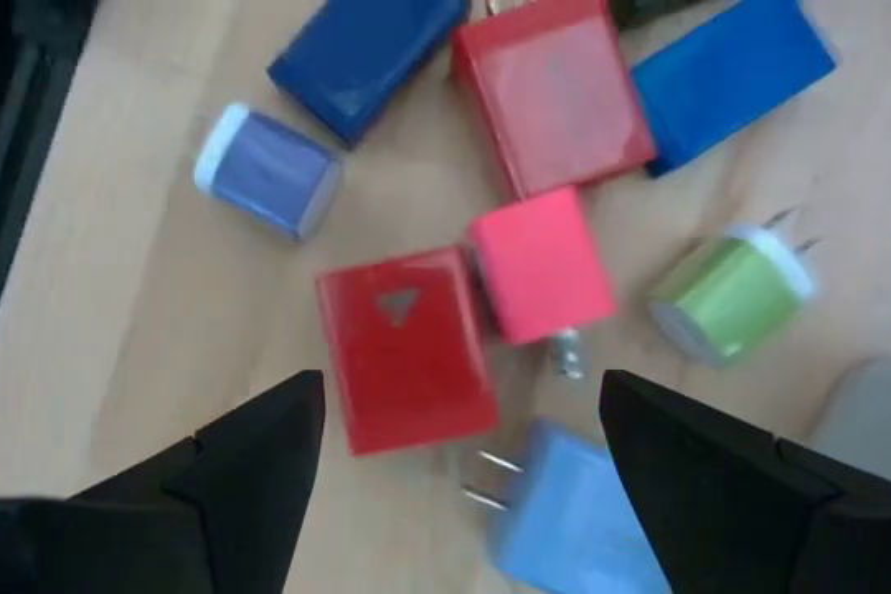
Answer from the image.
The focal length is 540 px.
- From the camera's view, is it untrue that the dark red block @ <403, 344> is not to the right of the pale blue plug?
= no
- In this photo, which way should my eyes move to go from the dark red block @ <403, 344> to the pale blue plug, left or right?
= right
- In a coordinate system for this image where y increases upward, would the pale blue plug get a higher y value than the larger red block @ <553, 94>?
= no
